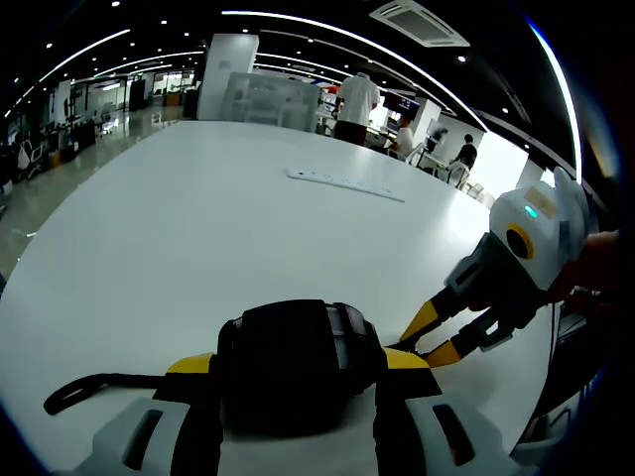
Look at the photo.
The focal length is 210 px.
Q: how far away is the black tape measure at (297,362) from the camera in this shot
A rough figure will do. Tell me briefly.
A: The black tape measure at (297,362) sits about 7 cm away.
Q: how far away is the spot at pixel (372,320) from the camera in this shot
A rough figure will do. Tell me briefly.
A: The spot at pixel (372,320) sits about 19 cm away.
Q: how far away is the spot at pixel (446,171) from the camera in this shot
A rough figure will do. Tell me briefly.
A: The spot at pixel (446,171) sits about 282 cm away.
